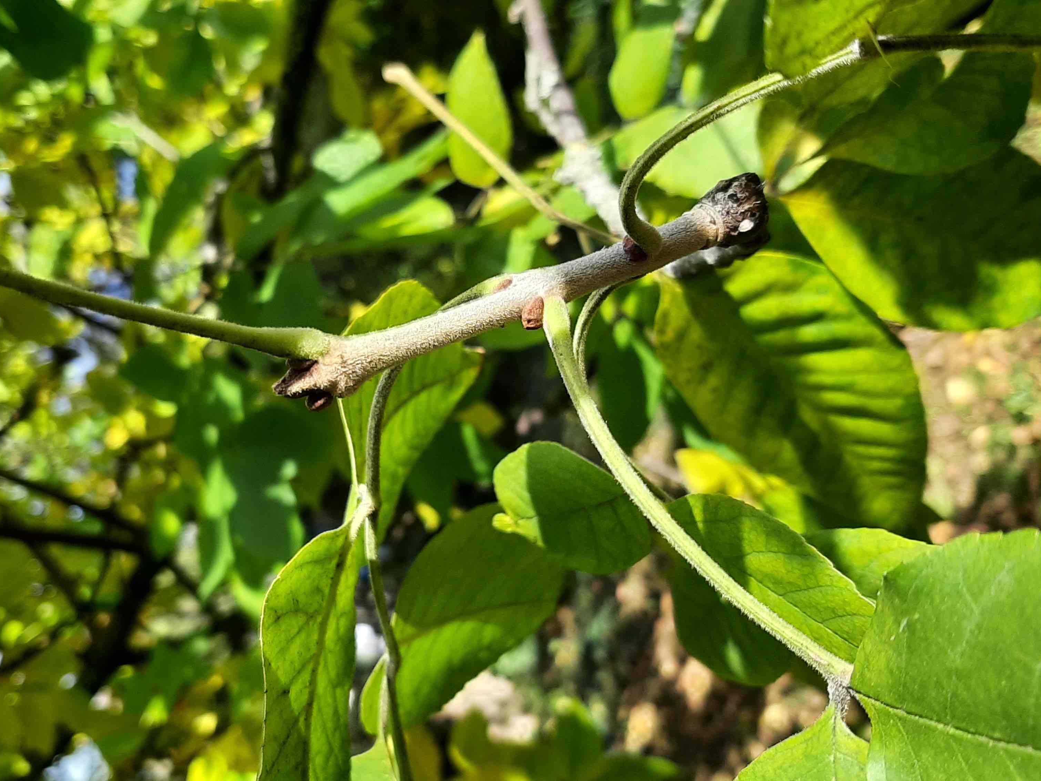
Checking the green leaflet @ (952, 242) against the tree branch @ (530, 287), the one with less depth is the tree branch.
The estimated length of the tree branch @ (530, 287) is 8 cm.
